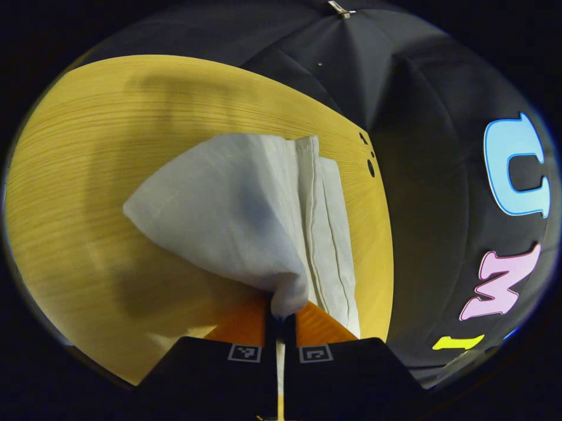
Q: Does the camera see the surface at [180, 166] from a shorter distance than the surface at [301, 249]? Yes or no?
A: yes
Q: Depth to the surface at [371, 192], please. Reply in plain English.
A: It's roughly 434 mm from the lens.
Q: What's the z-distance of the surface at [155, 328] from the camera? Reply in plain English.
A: Depth: 72 mm.
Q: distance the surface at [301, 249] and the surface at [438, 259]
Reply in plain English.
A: 572 mm
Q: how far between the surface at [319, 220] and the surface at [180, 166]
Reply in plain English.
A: The distance is about 155 mm.
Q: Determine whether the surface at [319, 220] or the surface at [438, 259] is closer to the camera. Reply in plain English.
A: It's the surface at [319, 220].
